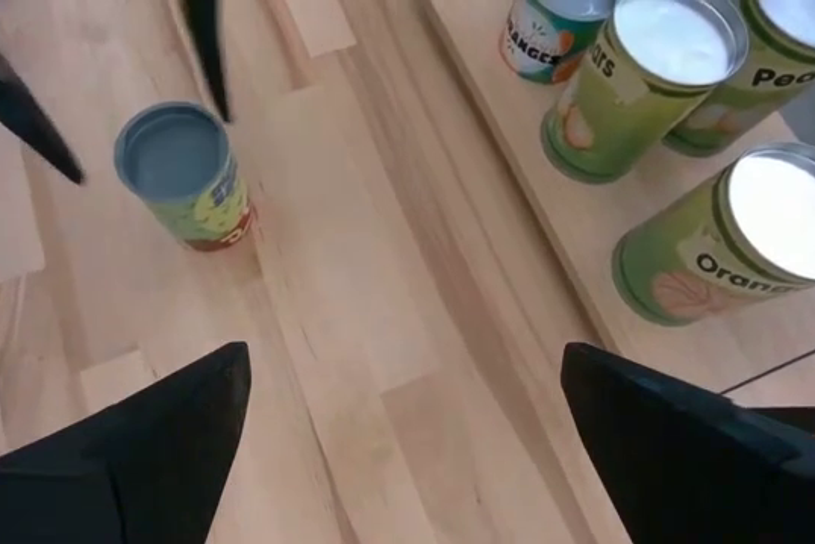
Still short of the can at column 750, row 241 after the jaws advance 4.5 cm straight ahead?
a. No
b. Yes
b. Yes
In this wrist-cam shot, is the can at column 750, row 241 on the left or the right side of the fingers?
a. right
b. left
a. right
